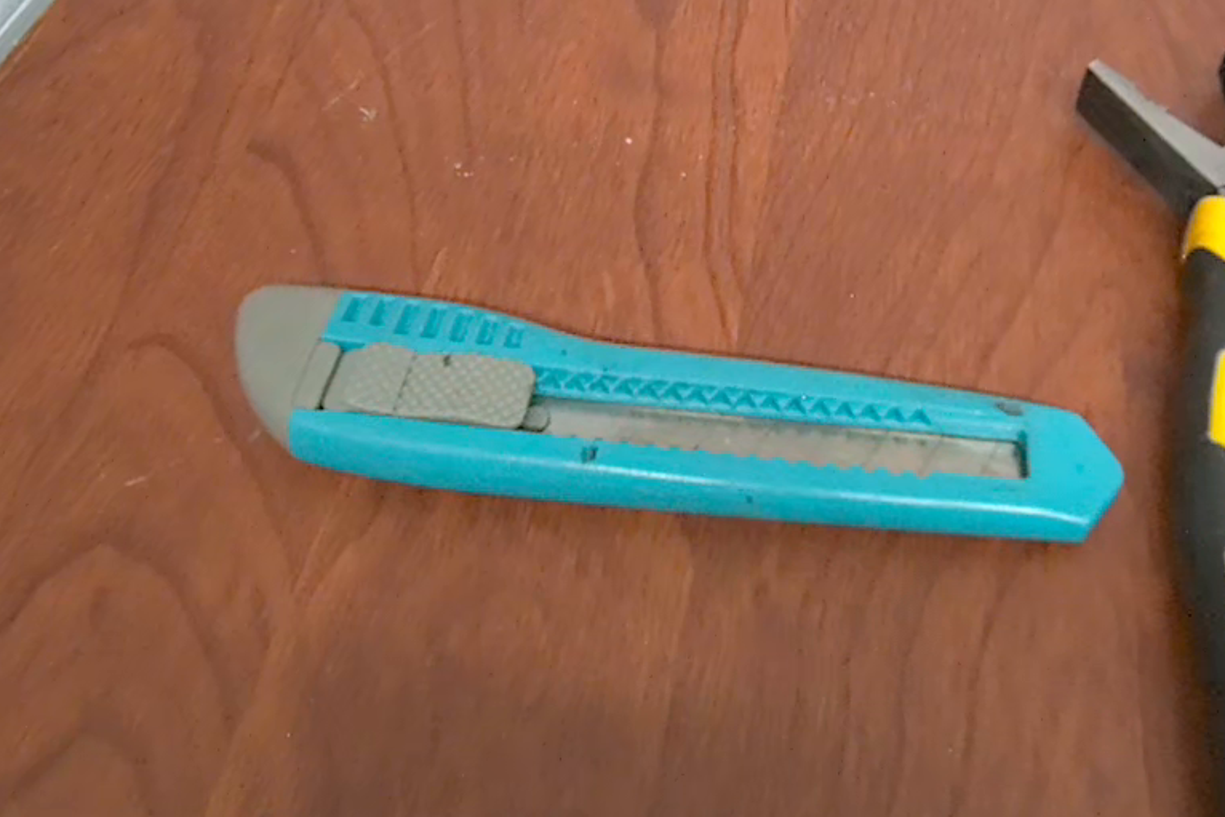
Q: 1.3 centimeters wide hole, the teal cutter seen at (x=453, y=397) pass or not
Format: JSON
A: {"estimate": false}
